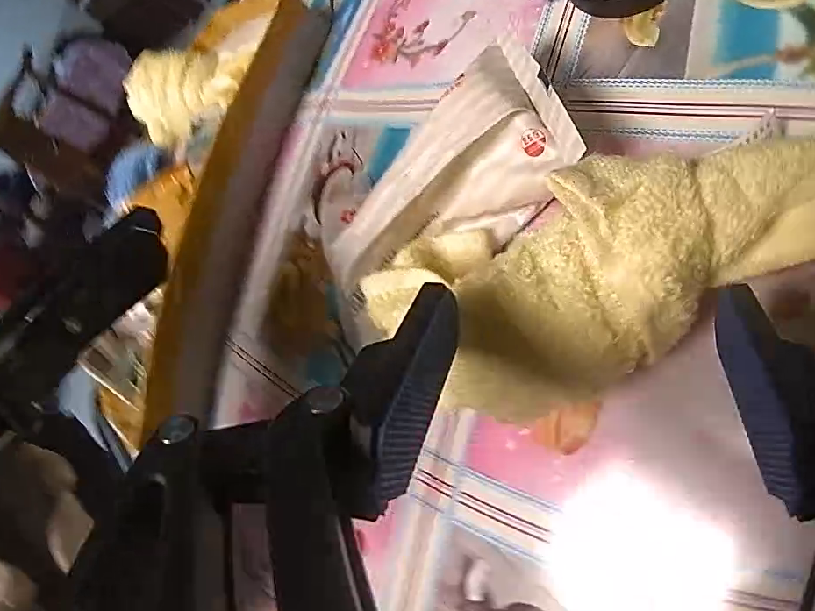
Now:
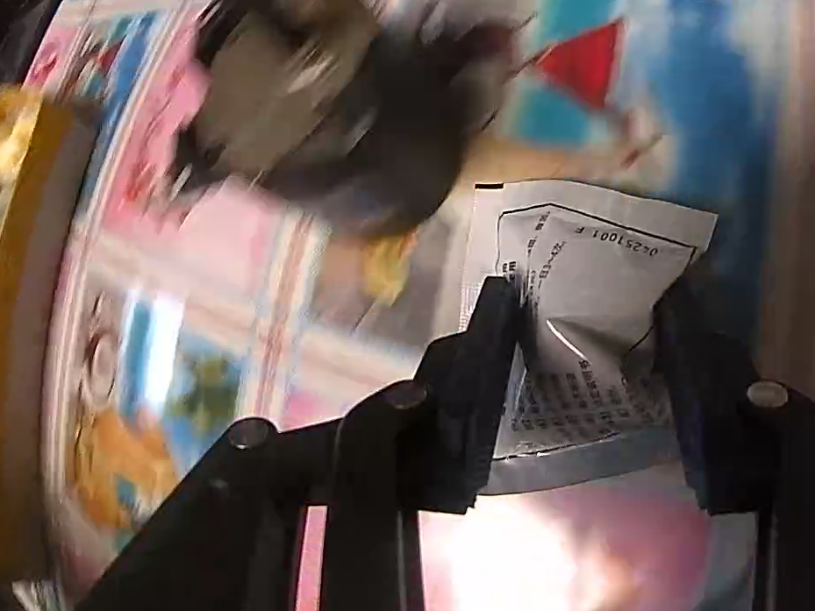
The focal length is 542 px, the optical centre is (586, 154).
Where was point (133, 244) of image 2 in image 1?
[382, 86]
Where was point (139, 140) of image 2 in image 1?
[383, 16]
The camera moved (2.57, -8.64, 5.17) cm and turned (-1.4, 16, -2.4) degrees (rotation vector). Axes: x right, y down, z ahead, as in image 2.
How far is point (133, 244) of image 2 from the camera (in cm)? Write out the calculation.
In image 1: (382, 86)
Lens distortion: too large to triangulate
Estimated depth ≈ 17.2 cm
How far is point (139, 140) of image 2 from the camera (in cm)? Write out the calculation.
In image 1: (383, 16)
Lens distortion: too large to triangulate
Estimated depth ≈ 19.5 cm
